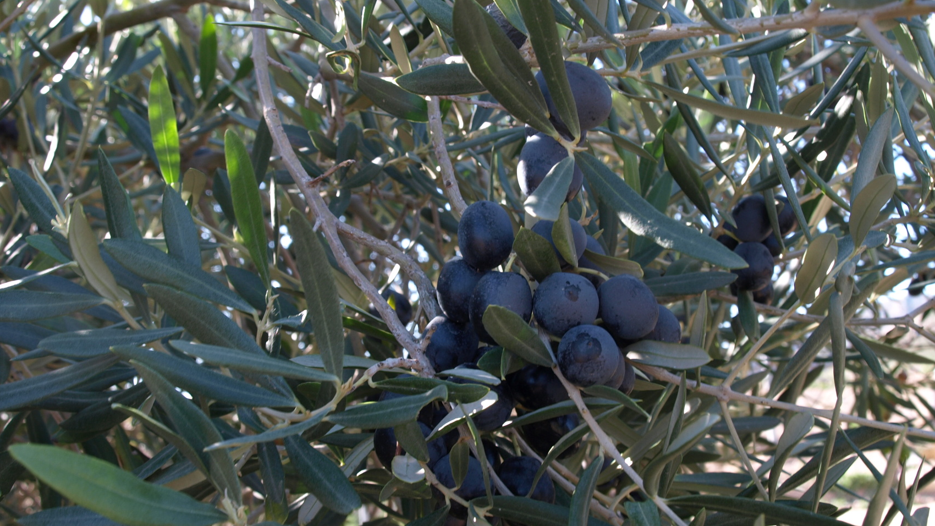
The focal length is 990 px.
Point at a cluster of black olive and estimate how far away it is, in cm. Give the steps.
Location: (756, 243)
Endpoints: (755, 301), (761, 195)
Size in the image = sqrt((761 - 755)^2 + (301 - 195)^2) = 106 px
Actual size: about 4.4 cm
Distance from the camera = focal length * actual size / size in the image = 990 * 4.4 / 106 = 41.1 cm
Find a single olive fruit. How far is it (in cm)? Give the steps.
Location: (583, 97)
Endpoints: (537, 72), (609, 116)
Size in the image = sqrt((609 - 537)^2 + (116 - 72)^2) = 84 px
Actual size: about 2.5 cm
Distance from the camera = focal length * actual size / size in the image = 990 * 2.5 / 84 = 29.5 cm
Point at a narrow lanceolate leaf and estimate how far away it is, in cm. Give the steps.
Location: (114, 488)
Endpoints: (11, 450), (213, 522)
Size in the image = sqrt((213 - 11)^2 + (522 - 450)^2) = 214 px
Actual size: about 4.9 cm
Distance from the camera = focal length * actual size / size in the image = 990 * 4.9 / 214 = 22.7 cm
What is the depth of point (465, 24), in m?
0.26
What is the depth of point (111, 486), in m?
0.23
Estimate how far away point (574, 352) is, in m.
0.28
